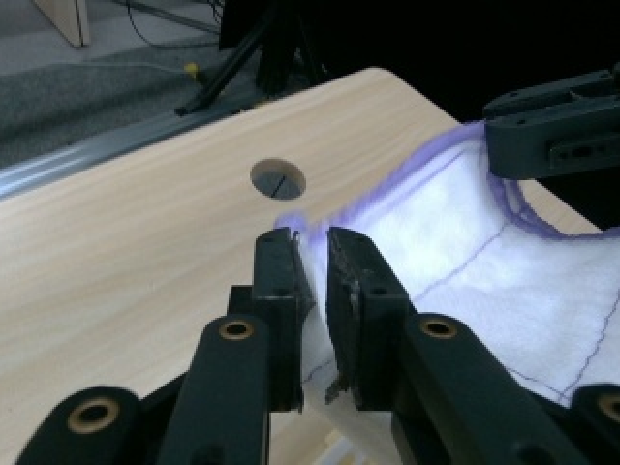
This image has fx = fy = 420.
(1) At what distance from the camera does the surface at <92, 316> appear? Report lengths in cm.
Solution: 24.6cm.
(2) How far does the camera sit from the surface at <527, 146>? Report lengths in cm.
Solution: 15.0cm.
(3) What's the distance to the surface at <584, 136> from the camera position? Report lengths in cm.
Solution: 14.4cm.
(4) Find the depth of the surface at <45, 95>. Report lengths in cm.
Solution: 117.9cm.
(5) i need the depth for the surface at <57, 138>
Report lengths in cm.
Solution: 111.0cm.
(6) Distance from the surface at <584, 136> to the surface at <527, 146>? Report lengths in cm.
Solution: 1.6cm.
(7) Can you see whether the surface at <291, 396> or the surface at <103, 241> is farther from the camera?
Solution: The surface at <103, 241>.
